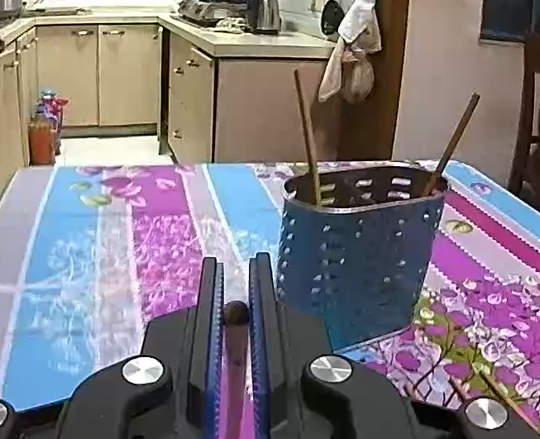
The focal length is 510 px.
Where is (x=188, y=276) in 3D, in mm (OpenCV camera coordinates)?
(-83, 60, 523)

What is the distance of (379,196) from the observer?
0.468 meters

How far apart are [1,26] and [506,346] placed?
270.9 centimetres

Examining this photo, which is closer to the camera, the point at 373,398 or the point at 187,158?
the point at 373,398

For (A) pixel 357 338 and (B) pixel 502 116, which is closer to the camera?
(A) pixel 357 338

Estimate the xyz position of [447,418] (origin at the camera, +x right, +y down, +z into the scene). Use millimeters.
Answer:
(27, 31, 70)

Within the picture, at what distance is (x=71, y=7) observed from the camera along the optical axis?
2.930m

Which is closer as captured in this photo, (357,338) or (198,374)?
(198,374)

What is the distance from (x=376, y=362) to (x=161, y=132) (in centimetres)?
289.9

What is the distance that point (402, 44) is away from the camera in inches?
63.36

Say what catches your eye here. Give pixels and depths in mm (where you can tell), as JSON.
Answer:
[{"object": "wooden chopstick", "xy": [234, 313]}, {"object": "blue perforated utensil holder", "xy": [358, 247], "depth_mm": 387}]

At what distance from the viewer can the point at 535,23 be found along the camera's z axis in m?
1.938

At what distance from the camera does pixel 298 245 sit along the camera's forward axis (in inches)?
15.17

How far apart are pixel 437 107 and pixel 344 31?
0.449 m

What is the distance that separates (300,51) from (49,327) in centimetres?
158.8

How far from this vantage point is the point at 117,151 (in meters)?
2.950

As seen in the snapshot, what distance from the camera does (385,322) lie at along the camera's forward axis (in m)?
0.448

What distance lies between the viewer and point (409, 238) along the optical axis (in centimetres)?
40.7
